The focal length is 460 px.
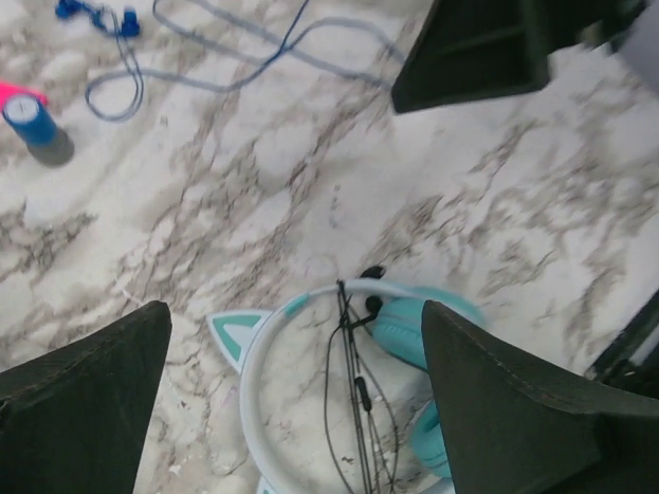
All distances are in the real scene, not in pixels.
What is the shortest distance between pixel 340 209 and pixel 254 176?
0.083 m

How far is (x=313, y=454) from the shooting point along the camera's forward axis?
1.171 ft

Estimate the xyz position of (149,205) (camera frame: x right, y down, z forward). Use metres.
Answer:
(-0.153, -0.035, 0.385)

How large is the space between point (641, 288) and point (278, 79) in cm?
41.0

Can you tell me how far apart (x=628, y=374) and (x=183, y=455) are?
399mm

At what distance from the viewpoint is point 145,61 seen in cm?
42.0

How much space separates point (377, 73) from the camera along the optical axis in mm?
464

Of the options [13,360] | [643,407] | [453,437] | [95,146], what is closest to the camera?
[643,407]

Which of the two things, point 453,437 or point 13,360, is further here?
point 13,360

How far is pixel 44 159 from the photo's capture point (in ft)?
1.208

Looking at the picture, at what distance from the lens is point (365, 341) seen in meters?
0.389

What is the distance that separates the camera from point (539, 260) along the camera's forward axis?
17.40 inches

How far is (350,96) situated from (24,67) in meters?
0.297

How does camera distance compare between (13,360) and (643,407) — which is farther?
(13,360)

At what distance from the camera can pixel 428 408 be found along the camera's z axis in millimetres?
362

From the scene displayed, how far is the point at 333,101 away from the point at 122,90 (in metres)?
0.195

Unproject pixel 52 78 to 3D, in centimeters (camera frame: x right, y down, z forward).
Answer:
(-24.7, -15.0, 39.9)

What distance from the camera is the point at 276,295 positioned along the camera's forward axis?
0.385 m

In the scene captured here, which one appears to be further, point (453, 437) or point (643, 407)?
point (453, 437)

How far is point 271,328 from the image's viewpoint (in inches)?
13.70

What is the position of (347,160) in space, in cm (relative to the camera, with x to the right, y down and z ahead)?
(1.6, -8.1, 43.2)

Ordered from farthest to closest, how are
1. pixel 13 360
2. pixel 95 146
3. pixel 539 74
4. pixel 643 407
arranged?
pixel 95 146, pixel 13 360, pixel 539 74, pixel 643 407

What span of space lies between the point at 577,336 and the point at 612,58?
0.331m
